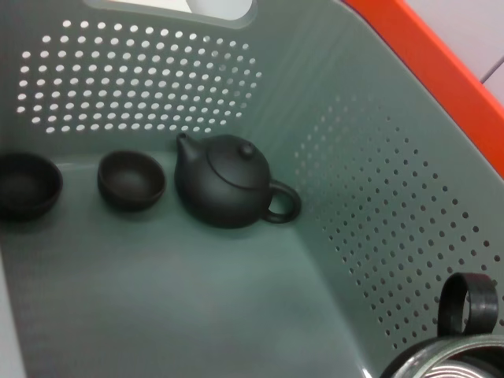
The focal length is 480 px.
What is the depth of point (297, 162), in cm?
40.4
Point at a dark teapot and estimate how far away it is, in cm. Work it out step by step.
Location: (227, 184)
Edges: (175, 178), (283, 184)
Size in pixels = √((283 - 175)² + (184 - 178)²) = 108 px
Actual size ≈ 8.6 cm
Depth = focal length × actual size / size in pixels = 480 × 8.6 / 108 = 38.2 cm
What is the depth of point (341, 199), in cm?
37.0
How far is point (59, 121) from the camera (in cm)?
32.2
